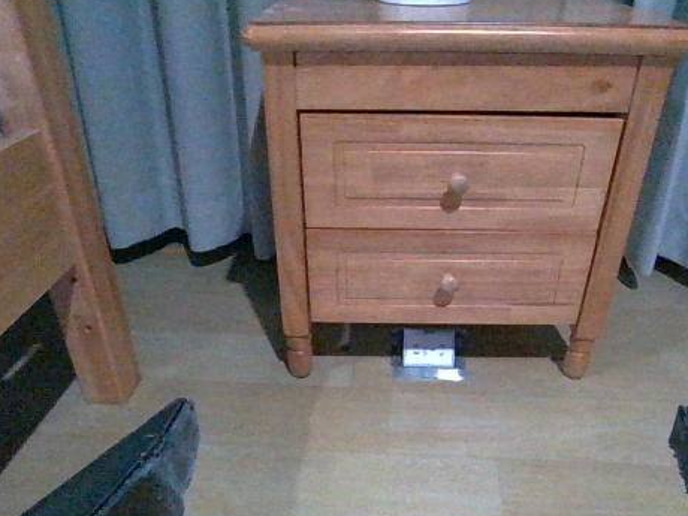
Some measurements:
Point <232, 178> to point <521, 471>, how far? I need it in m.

Approximately 0.692 m.

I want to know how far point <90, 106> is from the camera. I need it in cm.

Approximately 95.3 cm.

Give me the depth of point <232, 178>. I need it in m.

Approximately 1.090 m.

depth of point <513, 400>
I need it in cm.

Approximately 84.1 cm.

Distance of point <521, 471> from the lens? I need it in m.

Approximately 0.722 m.

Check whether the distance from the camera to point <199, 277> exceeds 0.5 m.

Yep.

